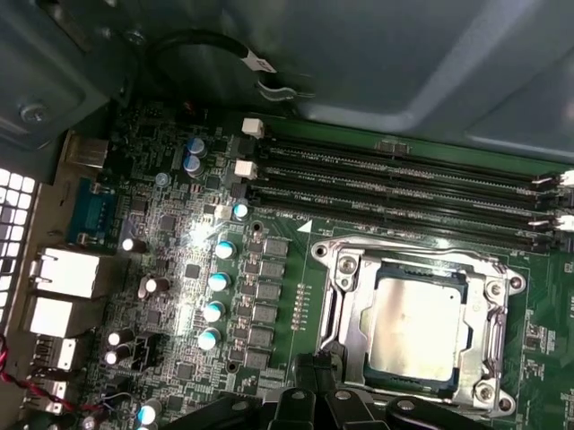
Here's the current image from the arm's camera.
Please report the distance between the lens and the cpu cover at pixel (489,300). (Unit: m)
Approximately 0.162 m.
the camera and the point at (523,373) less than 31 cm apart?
Yes.
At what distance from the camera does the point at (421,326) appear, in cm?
Approximately 15.9 cm.
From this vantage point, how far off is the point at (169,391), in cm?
Approximately 16.4 cm.
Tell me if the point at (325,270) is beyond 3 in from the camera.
Yes.
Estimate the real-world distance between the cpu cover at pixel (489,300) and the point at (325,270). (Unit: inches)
Approximately 3.0 in.
